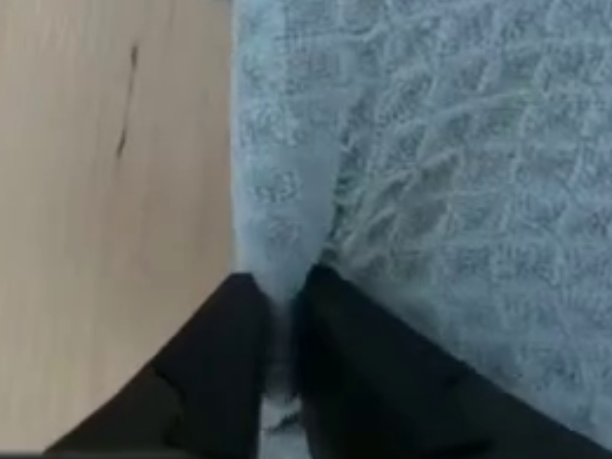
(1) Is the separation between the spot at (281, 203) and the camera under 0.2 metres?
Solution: Yes.
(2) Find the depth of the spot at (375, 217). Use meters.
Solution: 0.106 metres.
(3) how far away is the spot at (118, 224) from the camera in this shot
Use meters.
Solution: 0.141 metres.
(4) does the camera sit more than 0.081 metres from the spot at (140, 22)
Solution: Yes.
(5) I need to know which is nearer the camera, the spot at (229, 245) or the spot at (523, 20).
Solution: The spot at (523, 20).
